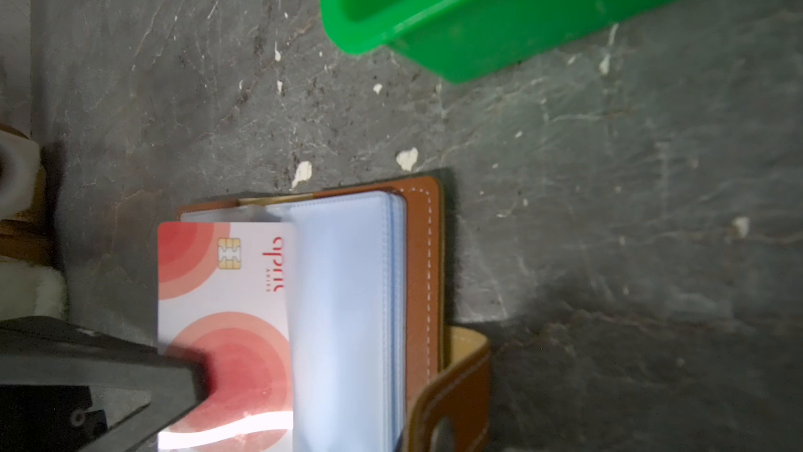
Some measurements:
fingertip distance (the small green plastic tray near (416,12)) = 10 cm
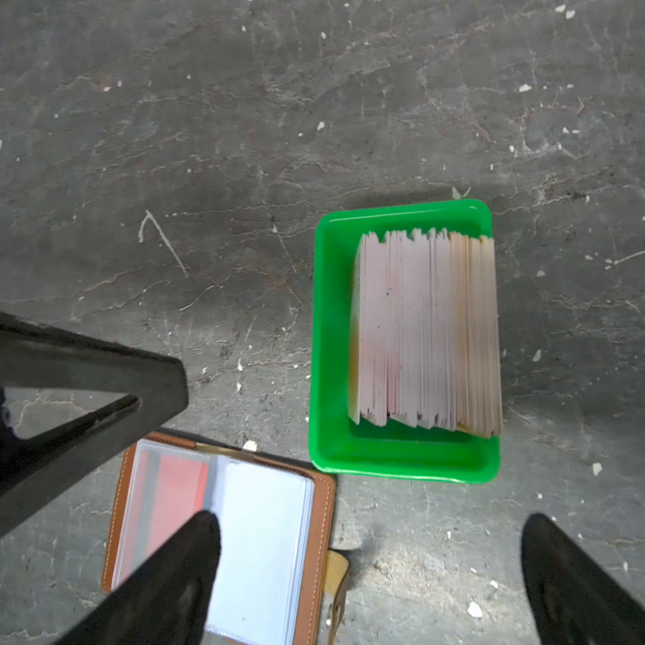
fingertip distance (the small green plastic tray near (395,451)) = 10 cm
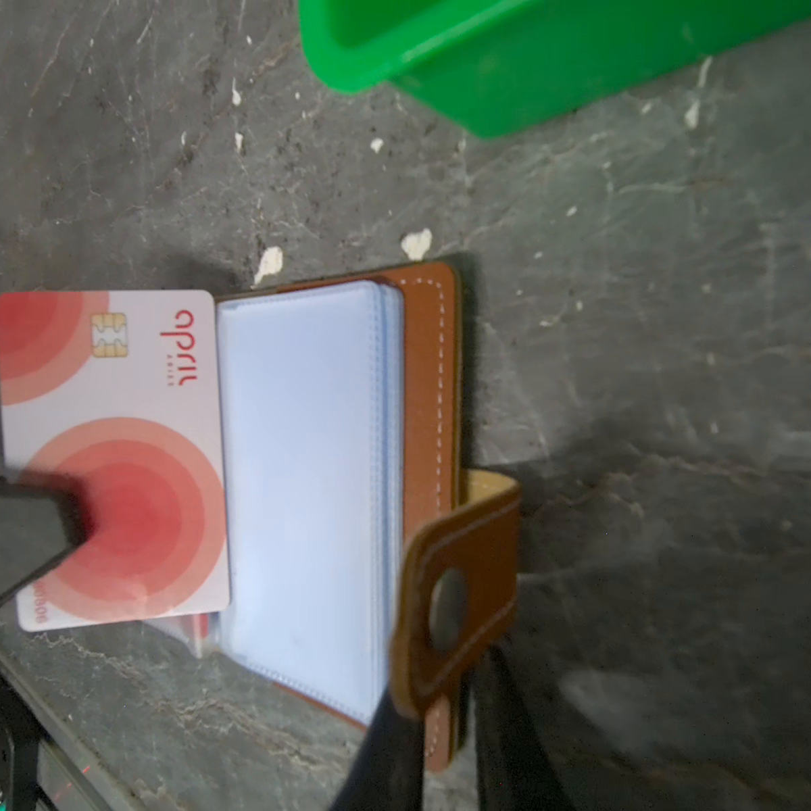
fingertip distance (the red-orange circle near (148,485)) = 9 cm
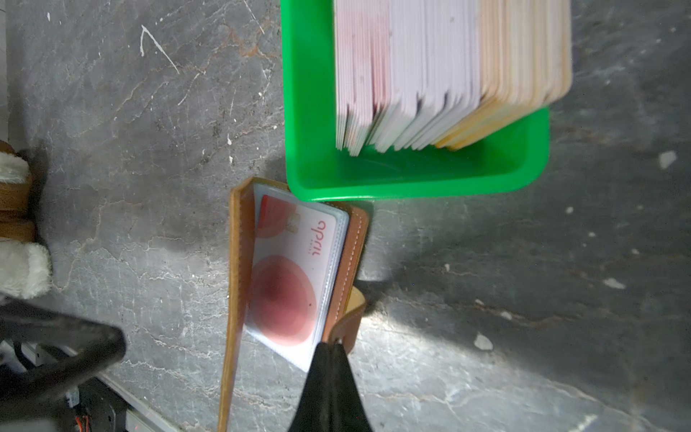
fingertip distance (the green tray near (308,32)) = 14 cm
